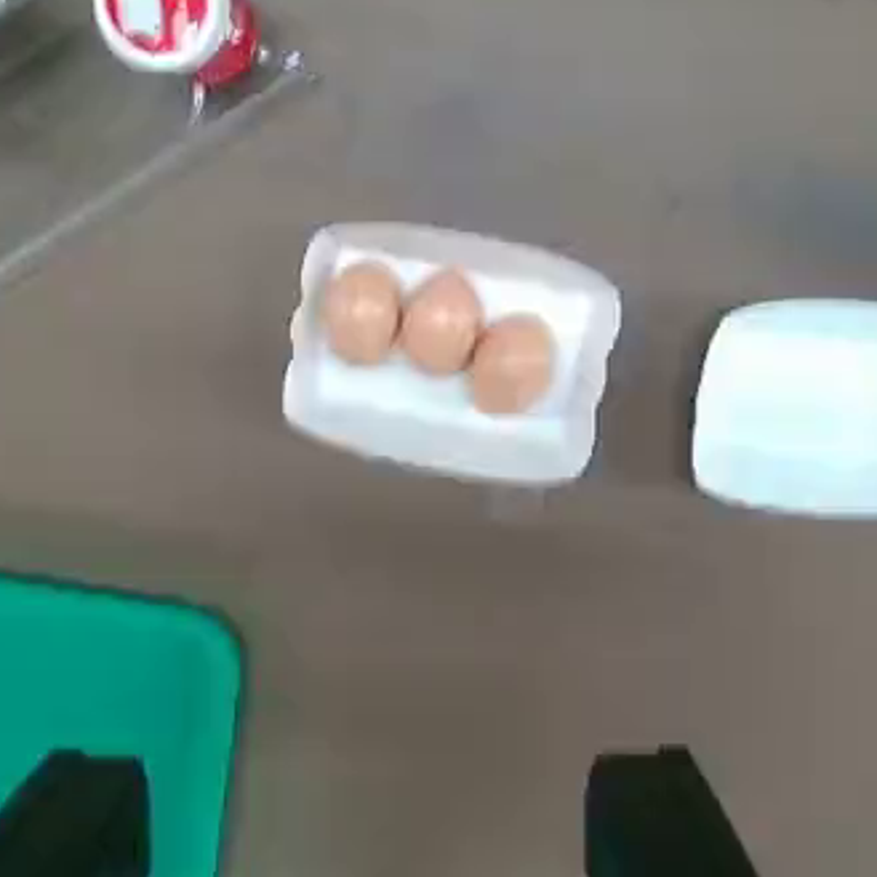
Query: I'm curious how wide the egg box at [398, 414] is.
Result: The egg box at [398, 414]: about 17.6 centimetres.
